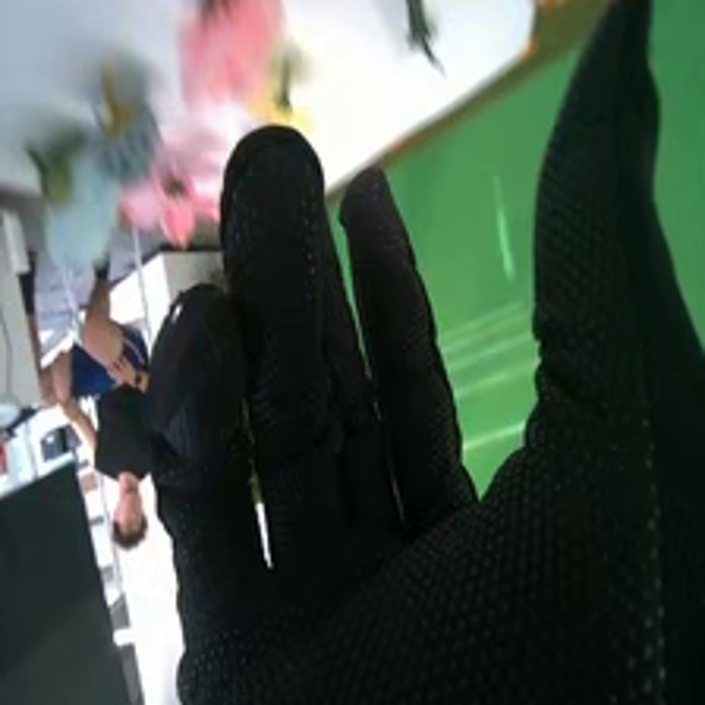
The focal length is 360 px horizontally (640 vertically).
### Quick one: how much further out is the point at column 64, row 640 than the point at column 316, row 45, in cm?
The point at column 64, row 640 is 41.7 cm farther back.

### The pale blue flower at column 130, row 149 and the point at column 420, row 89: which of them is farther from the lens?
The point at column 420, row 89 is deeper.

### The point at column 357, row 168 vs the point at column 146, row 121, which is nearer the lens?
It looks like the point at column 146, row 121 is nearer.

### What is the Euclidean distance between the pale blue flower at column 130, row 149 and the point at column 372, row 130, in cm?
Approximately 22.5 cm.

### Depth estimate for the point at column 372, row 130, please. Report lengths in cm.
Approximately 34.6 cm.

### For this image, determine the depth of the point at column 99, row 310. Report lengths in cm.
It's roughly 208.1 cm from the lens.

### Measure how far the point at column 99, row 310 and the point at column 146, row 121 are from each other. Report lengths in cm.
Looks like 237.2 cm.

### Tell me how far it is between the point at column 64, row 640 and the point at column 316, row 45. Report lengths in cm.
I get 76.3 cm.

